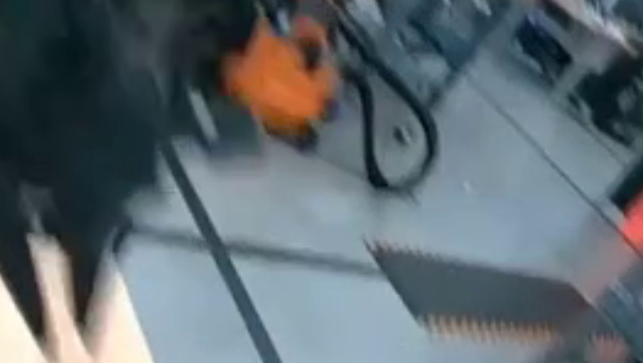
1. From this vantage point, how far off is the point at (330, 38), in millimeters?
3497 millimeters
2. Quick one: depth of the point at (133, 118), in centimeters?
26.8 centimeters
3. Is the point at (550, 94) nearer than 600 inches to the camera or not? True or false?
true
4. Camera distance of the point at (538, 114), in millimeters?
6115 millimeters
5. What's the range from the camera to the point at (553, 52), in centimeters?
609.1 centimeters
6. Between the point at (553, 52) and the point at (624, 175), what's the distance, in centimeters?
113.8 centimeters
